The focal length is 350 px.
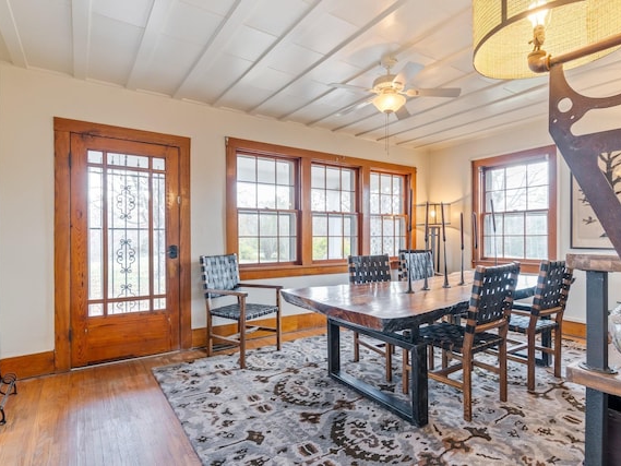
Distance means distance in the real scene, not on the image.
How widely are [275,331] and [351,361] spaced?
33.1 inches

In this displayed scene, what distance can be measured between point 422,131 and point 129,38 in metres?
3.78

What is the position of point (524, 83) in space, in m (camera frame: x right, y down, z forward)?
(2.03, -1.42, 3.40)

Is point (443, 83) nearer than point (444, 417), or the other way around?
point (444, 417)

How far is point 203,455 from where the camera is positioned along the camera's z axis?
77.5 inches

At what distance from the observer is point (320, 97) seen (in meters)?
3.78

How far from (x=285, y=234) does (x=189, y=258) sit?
137cm

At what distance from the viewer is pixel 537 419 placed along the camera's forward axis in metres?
2.36

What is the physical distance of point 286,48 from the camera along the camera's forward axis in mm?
2772

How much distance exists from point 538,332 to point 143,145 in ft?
13.2

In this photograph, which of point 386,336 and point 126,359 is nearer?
point 386,336

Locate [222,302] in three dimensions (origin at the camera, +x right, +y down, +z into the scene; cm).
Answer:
(-103, 81, 405)

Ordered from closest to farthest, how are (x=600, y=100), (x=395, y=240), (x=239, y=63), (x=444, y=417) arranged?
1. (x=600, y=100)
2. (x=444, y=417)
3. (x=239, y=63)
4. (x=395, y=240)

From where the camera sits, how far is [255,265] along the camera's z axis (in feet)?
14.5

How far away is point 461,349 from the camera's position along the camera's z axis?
2.40m

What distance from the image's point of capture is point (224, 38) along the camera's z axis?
2630 millimetres

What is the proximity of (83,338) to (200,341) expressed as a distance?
1117 mm

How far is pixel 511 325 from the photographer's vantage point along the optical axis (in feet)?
9.88

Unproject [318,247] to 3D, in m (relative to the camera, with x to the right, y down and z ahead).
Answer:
(0.10, 0.20, 5.01)

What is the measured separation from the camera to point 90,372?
3158 millimetres

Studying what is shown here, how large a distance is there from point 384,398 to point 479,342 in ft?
2.55

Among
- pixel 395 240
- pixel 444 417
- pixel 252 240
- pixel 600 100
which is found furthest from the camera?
pixel 395 240
